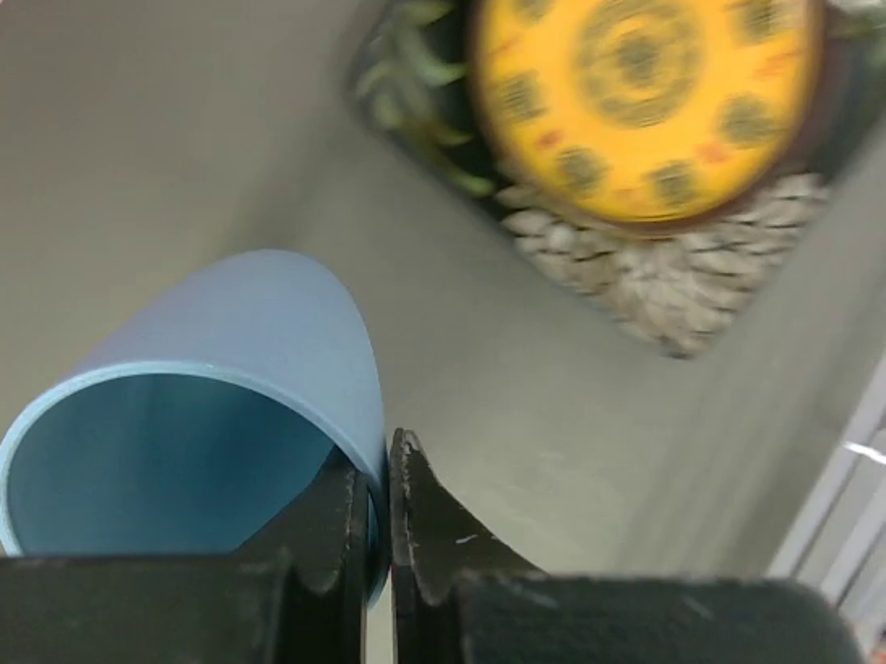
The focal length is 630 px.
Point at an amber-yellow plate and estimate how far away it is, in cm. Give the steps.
Location: (647, 97)
Edges: (479, 100), (807, 100)
Span in the image = 807 − 479 = 328 px
Real span ≈ 13.9 cm
Distance = focal length × real span ÷ span in the image = 630 × 13.9 ÷ 328 = 26.7 cm
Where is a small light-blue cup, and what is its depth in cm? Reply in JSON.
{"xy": [198, 420], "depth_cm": 17.4}
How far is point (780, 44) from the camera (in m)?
0.261
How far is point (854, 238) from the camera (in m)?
0.292
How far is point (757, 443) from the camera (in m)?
0.305
